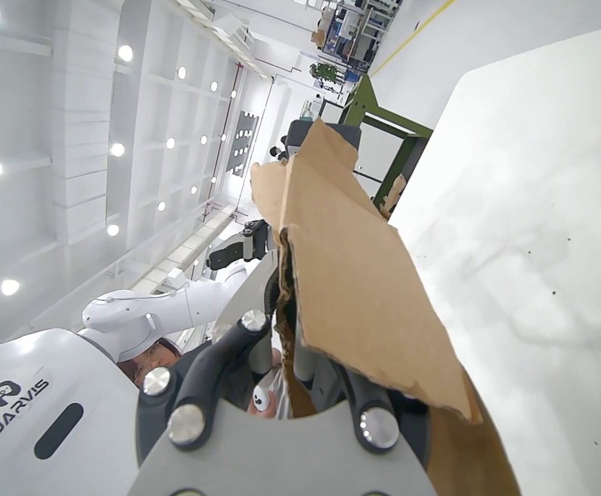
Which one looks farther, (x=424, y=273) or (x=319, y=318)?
(x=424, y=273)

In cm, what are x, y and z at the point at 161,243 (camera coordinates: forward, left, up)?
(542.1, 305.5, 11.1)

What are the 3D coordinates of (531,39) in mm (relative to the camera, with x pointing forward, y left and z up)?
(1033, -1037, 932)

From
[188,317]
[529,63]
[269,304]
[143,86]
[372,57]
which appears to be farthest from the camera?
[372,57]

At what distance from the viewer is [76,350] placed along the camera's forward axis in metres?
0.360

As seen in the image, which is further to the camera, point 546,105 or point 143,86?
point 143,86

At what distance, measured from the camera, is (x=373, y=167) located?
4.516ft

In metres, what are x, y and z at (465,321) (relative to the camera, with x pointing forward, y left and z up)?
(0.325, -0.211, -0.094)

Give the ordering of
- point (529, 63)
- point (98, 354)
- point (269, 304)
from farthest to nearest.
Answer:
point (98, 354) > point (529, 63) > point (269, 304)

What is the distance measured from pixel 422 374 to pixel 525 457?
0.856 feet

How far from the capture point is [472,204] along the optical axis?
1.236ft

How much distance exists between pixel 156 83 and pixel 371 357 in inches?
216.49

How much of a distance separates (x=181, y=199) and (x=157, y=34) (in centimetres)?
314.7

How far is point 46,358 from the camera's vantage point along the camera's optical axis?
0.319 meters

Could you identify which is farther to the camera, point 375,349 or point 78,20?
point 78,20

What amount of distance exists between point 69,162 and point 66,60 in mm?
1264

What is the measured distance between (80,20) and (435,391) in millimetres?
4668

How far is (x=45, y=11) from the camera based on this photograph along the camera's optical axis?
2332 mm

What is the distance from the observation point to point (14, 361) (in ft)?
0.978

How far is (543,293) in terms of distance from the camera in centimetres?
24.1

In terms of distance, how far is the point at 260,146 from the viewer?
656.4 cm

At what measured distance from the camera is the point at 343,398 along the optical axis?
0.068 metres

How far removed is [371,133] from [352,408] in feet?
4.308
